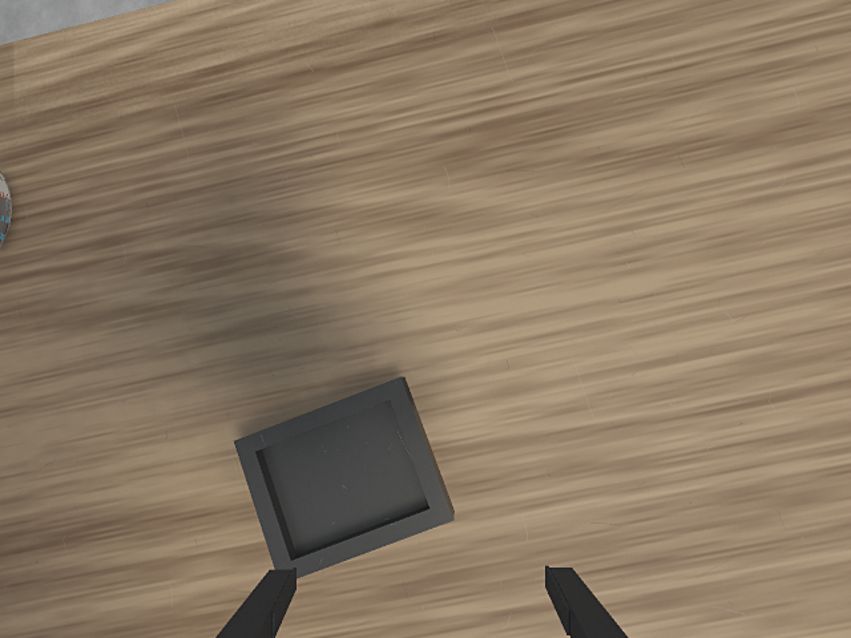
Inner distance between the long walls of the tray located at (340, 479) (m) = 0.050 m
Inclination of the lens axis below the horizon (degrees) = 82 deg
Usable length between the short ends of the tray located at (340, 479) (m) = 0.066 m
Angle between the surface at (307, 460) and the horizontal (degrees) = 0 deg
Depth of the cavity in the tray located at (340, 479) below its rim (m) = 0.008 m
